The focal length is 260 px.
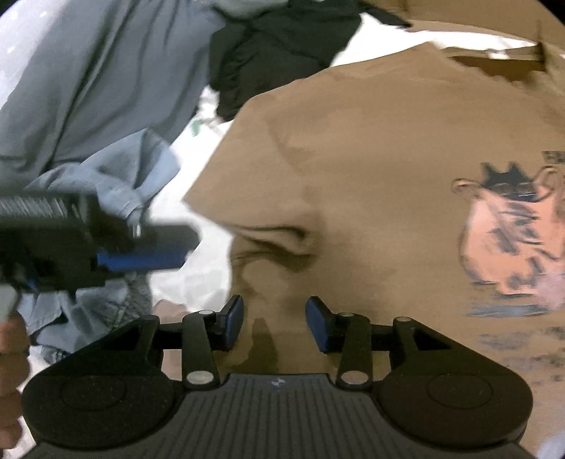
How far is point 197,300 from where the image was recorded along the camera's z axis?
229 mm

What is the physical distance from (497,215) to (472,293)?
6.0cm

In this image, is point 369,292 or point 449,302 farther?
point 369,292

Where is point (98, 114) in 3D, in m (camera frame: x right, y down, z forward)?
(-0.326, -0.225, 0.350)

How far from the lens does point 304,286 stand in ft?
0.586

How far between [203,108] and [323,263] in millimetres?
397

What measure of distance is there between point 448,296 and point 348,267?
70mm

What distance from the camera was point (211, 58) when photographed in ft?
1.193

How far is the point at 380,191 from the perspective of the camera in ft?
0.601

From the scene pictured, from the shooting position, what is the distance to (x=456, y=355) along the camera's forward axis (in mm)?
56

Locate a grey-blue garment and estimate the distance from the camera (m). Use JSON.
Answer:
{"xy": [99, 70], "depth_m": 0.310}

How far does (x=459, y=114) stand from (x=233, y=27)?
1.329 ft

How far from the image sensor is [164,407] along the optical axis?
1.60 inches

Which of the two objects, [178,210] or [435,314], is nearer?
[435,314]

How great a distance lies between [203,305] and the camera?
8.73 inches

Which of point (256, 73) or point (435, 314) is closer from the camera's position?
point (435, 314)

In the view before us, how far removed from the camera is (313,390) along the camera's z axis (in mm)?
51

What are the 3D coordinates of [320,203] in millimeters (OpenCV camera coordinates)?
(34, -27, 201)
